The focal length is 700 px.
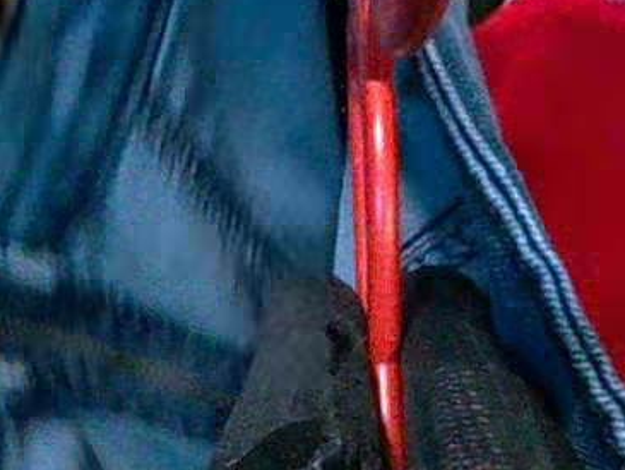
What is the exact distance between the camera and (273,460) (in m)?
0.06

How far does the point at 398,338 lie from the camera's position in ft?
0.24

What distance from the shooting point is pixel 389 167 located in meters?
0.08

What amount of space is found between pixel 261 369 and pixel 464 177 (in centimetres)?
3.6

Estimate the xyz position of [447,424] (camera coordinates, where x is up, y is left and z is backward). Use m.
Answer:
(-0.017, -0.012, -0.061)

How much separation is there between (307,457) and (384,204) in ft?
0.10

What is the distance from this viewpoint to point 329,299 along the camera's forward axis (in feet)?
0.27

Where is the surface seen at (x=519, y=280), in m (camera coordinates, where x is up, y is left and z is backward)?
(-0.005, -0.025, -0.082)

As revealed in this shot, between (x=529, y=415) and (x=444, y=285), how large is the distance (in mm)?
23

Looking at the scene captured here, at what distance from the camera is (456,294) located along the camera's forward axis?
0.264 ft

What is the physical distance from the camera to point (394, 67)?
3.08 inches

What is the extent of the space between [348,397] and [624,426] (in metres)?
0.03

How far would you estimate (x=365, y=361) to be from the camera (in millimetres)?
71

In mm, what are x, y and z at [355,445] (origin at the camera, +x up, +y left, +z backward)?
(-19, -4, -62)

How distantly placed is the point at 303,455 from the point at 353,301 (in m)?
0.03

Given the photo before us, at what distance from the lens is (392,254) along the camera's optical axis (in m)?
0.08

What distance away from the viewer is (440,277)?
86 millimetres
